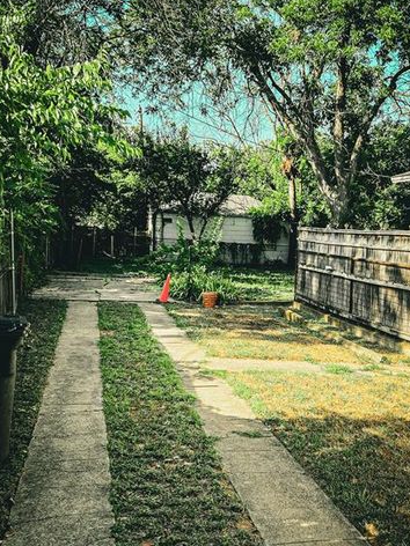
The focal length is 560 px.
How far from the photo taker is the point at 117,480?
432 cm

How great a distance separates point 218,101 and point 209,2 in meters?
2.41

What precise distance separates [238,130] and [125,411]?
16.9 meters

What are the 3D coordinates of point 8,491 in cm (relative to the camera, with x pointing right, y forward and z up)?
(-144, 413, -160)

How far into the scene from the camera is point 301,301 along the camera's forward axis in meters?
14.8

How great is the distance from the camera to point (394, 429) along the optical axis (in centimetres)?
570

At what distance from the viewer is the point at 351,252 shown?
1179cm

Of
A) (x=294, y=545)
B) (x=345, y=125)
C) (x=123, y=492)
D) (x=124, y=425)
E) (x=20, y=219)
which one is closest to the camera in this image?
(x=294, y=545)

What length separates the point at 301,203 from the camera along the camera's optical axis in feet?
96.7

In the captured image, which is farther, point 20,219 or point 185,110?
point 185,110

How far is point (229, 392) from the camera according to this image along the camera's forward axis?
694cm

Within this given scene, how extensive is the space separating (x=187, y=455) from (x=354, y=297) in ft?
24.5

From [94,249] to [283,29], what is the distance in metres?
15.3

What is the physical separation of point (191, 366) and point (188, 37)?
8288 mm

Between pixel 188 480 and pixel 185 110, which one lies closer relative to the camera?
pixel 188 480

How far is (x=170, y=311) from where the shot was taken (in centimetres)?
1349

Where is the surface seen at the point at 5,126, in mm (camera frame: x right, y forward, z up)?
(-1324, 3818, 972)

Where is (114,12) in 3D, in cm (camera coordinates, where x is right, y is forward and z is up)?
(-209, 1321, 602)

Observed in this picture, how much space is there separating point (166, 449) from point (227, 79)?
12.6 meters

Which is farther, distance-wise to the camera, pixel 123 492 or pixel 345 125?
pixel 345 125

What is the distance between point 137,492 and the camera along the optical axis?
4.17 metres

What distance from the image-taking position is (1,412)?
182 inches

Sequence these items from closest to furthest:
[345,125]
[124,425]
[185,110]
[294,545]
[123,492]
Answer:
1. [294,545]
2. [123,492]
3. [124,425]
4. [185,110]
5. [345,125]
